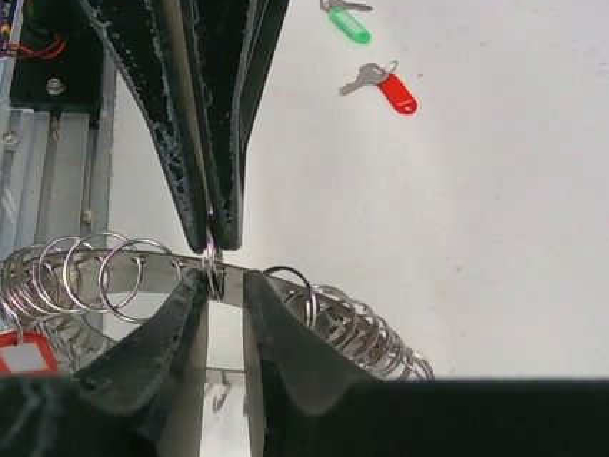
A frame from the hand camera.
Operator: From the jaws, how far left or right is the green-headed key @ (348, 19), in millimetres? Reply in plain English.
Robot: The off-center distance of the green-headed key @ (348, 19) from the gripper centerline is 112 millimetres right.
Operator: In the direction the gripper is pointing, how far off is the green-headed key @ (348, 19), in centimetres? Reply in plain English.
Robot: In the gripper's forward direction, the gap from the tips to the green-headed key @ (348, 19) measures 39.9 centimetres.
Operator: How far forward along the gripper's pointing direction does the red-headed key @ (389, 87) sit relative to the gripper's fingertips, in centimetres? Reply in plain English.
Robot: Only counting the approach direction, the red-headed key @ (389, 87) is forward of the fingertip plane by 31.8 centimetres.
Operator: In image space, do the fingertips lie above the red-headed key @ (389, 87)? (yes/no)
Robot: No.
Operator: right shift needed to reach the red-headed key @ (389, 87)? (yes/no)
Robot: yes
